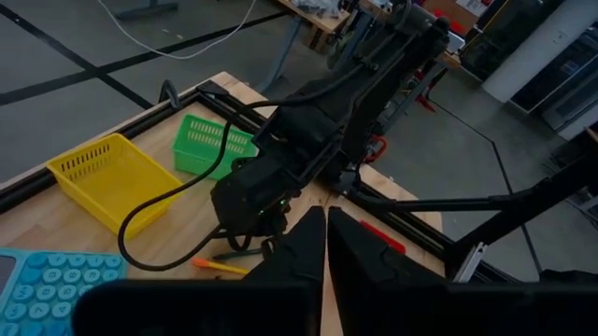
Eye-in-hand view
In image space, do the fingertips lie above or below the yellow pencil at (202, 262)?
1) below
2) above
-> 2
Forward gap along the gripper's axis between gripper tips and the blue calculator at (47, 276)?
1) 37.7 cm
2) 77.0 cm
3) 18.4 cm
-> 3
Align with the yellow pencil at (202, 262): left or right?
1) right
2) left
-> 2
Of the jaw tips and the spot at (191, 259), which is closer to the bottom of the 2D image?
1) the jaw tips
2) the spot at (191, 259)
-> 2
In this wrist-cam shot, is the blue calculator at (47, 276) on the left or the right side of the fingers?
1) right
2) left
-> 2
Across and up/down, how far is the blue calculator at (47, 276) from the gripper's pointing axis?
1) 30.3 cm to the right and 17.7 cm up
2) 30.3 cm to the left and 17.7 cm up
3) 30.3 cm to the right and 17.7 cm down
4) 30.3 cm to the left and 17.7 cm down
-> 4
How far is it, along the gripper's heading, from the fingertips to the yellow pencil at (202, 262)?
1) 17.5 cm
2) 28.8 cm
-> 2
